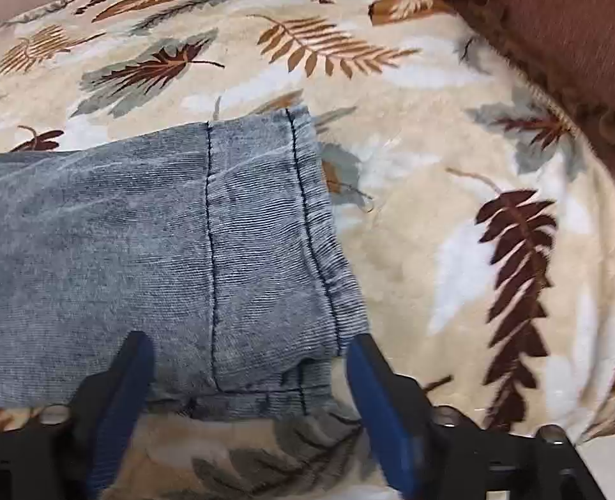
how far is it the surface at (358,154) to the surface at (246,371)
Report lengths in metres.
A string stretched from the surface at (358,154) to the surface at (246,371) would measure 0.162 m.
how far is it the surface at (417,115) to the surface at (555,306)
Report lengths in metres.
A string stretched from the surface at (417,115) to the surface at (555,306) would measure 0.175 m.
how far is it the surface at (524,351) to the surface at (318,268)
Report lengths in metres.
A string stretched from the surface at (524,351) to the surface at (318,268) would measure 0.120 m.
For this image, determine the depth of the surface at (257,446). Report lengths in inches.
The surface at (257,446) appears at a camera distance of 6.3 in.
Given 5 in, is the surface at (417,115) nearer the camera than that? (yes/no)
No.
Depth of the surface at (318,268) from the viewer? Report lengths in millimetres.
In camera coordinates, the surface at (318,268) has a depth of 176 mm.
